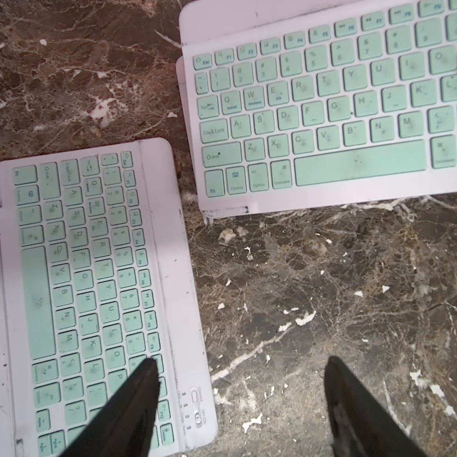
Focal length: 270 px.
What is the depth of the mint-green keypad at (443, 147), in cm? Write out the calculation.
Real span ~ 1.9 cm
Endpoints: (442, 136), (445, 167)
Span in the image = sqrt((445 - 442)**2 + (167 - 136)**2) = 31 px
Distance from the camera = focal length * real span / span in the image = 270 * 1.9 / 31 = 16.5 cm
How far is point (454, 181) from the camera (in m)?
0.170
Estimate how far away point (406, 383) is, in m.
0.248
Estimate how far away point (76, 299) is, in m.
0.219
